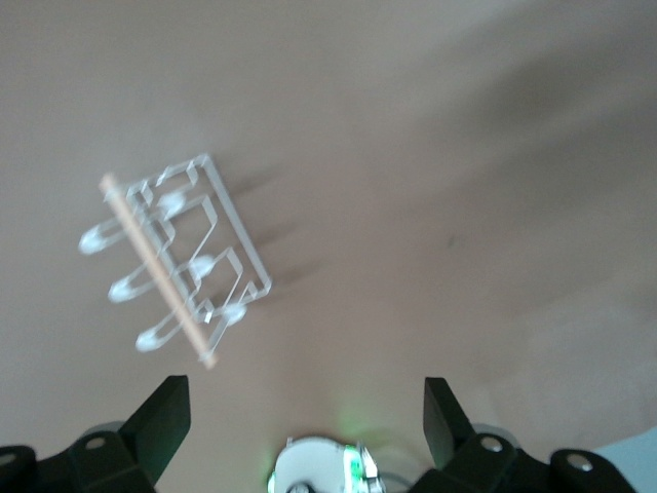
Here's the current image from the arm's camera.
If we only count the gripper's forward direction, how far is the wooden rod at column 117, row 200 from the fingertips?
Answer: 27.1cm
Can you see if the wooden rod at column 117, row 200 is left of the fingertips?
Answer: yes
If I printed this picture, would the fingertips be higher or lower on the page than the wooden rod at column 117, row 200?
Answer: lower
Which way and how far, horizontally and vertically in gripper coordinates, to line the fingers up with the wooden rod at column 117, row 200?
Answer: left 22.1cm, then up 9.3cm
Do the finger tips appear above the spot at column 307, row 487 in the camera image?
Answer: yes
